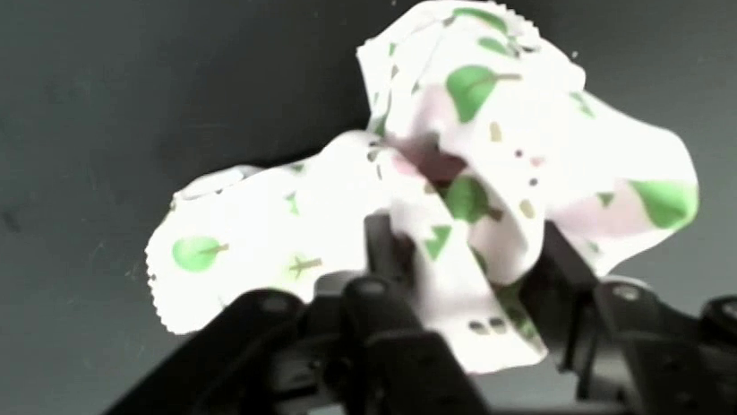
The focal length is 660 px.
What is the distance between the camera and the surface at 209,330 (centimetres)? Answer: It's 11.1 cm away.
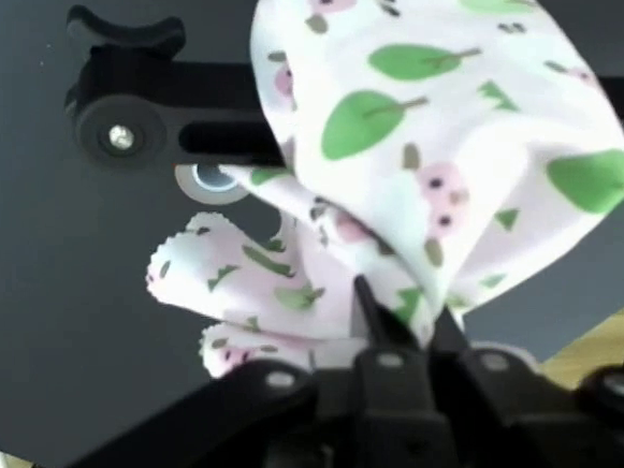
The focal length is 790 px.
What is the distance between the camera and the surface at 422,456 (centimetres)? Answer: It's 9.7 cm away.
